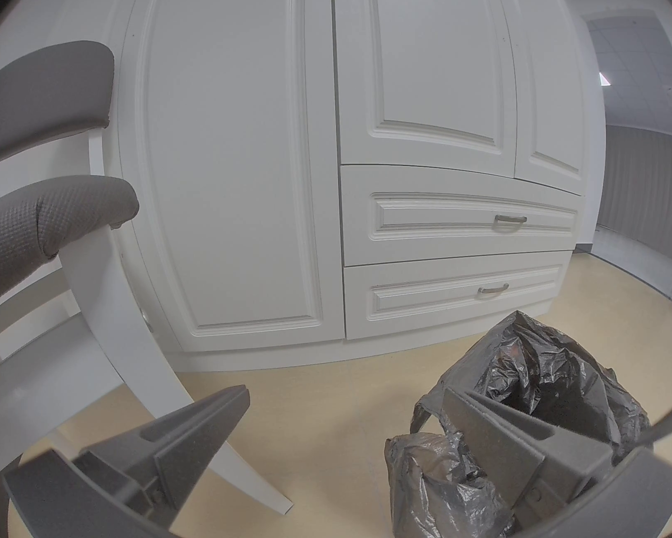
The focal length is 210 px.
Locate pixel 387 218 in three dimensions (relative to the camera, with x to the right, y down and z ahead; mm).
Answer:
(92, -93, 378)

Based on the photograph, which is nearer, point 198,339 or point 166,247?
point 166,247

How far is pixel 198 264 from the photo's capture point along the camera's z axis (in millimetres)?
367

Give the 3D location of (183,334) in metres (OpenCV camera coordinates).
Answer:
(-0.350, 0.143, 0.418)

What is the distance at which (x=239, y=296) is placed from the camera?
0.403 m

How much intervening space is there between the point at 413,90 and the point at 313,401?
2.077 ft

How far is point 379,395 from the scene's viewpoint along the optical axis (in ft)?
1.365

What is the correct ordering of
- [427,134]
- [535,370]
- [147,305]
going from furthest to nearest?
[147,305], [427,134], [535,370]

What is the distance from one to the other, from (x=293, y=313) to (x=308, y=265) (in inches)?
4.38

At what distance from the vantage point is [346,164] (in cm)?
33.9

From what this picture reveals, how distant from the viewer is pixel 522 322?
19.2 cm

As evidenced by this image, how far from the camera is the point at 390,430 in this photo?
1.111 feet

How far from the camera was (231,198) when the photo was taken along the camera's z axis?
1.096 feet

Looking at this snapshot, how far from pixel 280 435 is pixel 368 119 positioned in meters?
0.588

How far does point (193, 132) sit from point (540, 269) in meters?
0.897

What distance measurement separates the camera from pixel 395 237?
0.397 metres

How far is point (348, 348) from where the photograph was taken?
0.497 m

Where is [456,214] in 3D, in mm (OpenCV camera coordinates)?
(240, -112, 390)

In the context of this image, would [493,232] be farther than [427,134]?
Yes

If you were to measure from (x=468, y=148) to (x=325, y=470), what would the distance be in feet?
2.120

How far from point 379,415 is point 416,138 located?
53.0 cm

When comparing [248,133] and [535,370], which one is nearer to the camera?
[535,370]

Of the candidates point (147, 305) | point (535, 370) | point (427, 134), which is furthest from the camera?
point (147, 305)
